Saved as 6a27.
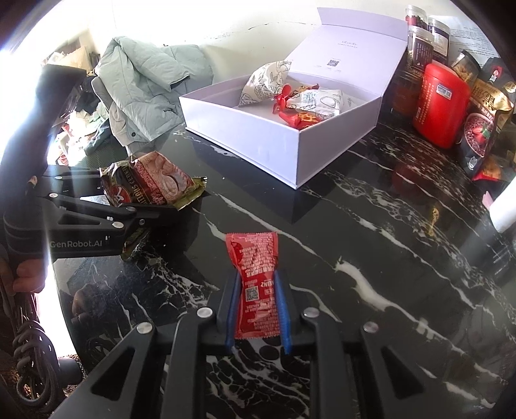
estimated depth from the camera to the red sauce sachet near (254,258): 13 centimetres
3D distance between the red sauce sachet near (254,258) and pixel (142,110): 71 centimetres
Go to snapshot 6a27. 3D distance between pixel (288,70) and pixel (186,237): 31 centimetres
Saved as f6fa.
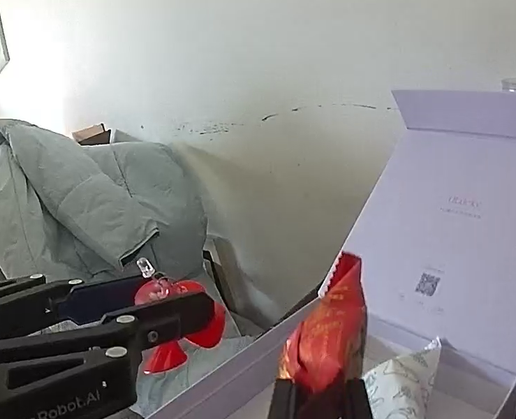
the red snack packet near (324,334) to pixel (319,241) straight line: 69 centimetres
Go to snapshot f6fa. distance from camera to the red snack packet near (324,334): 11 centimetres
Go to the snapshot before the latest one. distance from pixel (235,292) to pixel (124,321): 11 centimetres
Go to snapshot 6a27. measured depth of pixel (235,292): 9 centimetres
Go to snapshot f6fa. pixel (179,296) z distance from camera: 18 centimetres
